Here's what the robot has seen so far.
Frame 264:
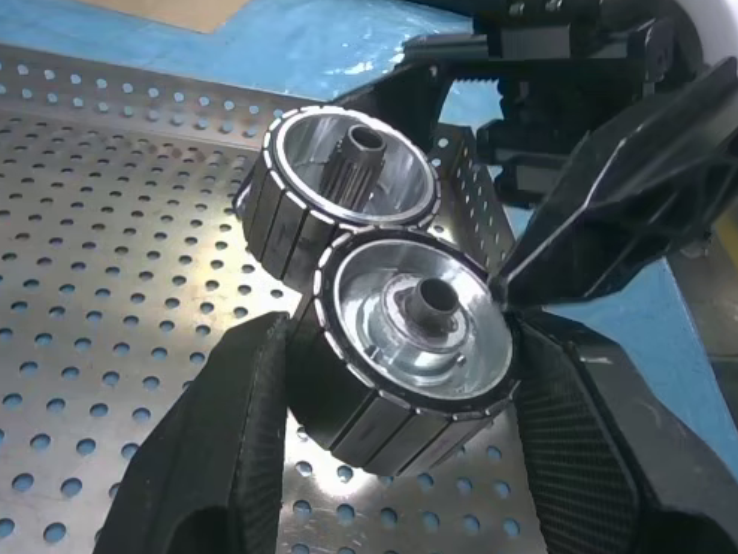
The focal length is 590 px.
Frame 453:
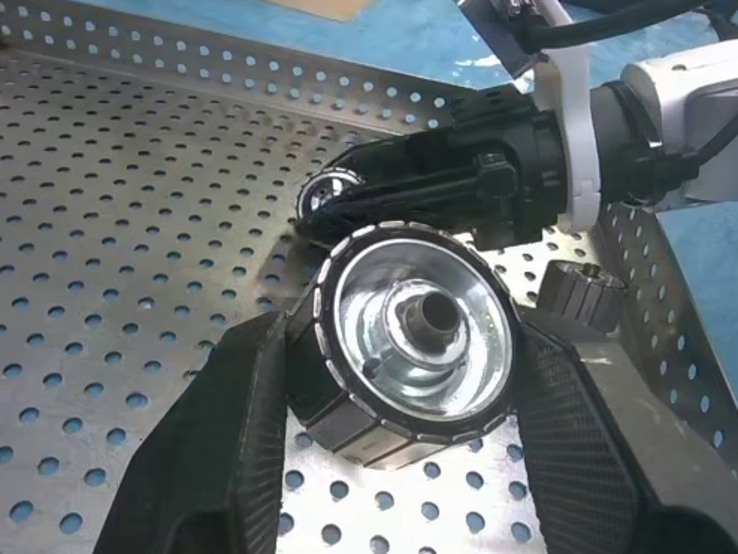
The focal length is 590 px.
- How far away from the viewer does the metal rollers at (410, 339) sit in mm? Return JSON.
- {"estimate_mm": 94}
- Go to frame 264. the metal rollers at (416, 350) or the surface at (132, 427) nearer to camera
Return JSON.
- {"estimate": "metal rollers at (416, 350)"}
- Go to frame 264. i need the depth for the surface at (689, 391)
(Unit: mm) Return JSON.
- {"estimate_mm": 286}
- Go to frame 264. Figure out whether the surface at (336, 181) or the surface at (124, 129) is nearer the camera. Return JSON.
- {"estimate": "surface at (336, 181)"}
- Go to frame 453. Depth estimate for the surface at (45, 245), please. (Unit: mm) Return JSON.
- {"estimate_mm": 253}
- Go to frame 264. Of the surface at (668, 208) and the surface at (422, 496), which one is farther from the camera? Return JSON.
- {"estimate": "surface at (422, 496)"}
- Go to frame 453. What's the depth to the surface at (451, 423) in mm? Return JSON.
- {"estimate_mm": 91}
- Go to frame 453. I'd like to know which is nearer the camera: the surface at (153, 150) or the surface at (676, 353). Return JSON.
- {"estimate": "surface at (676, 353)"}
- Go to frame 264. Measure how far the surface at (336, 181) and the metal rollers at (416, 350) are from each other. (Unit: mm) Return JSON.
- {"estimate_mm": 56}
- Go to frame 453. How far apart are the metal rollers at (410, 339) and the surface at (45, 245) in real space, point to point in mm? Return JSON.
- {"estimate_mm": 220}
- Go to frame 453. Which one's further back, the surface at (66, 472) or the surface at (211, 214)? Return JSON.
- {"estimate": "surface at (211, 214)"}
